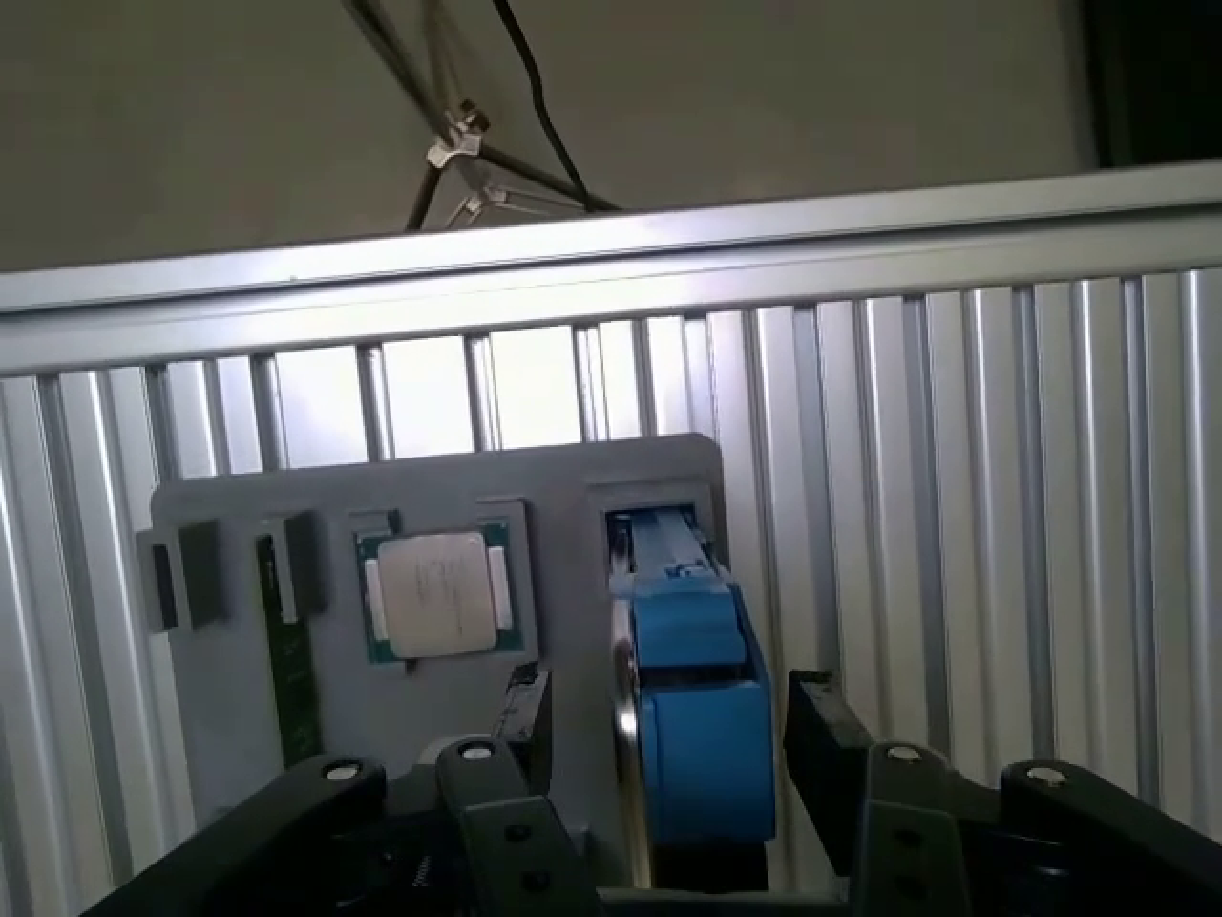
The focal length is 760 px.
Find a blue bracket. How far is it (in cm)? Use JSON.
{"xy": [707, 702], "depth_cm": 12.1}
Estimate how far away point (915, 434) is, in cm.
27.7
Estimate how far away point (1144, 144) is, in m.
0.960
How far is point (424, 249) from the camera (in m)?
0.270
